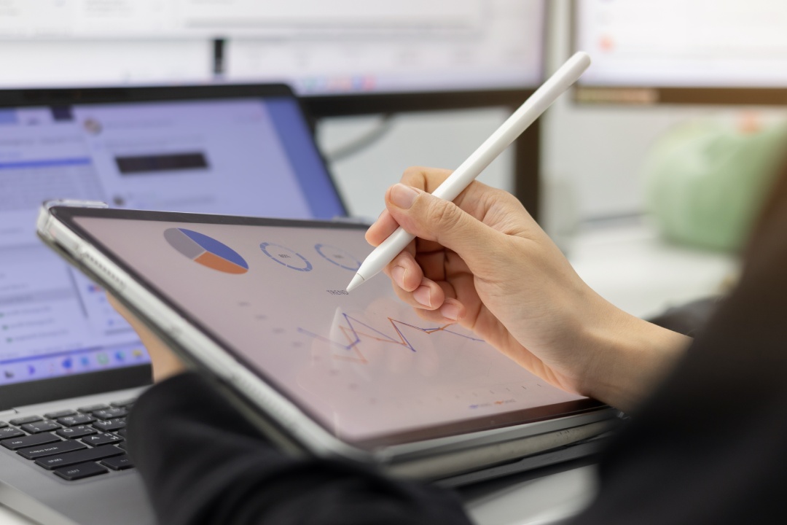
Prompt: How wide is the stylus pen from the gripper's point of view?
Response: Close to 0.8 cm.

Prompt: Please estimate the real-world length of the tablet, taking its longest visible dimension.
Response: It's about 24.8 cm long.

Prompt: Tell me the actual length of the stylus pen.
Response: Maybe 16.2 cm.

Prompt: What's the spatial distance between the tablet at x=317, y=340 and the stylus pen at x=479, y=160?
Response: Somewhere around 13.9 cm.

Prompt: the stylus pen or the tablet nearer to camera
Response: I'd say the tablet.

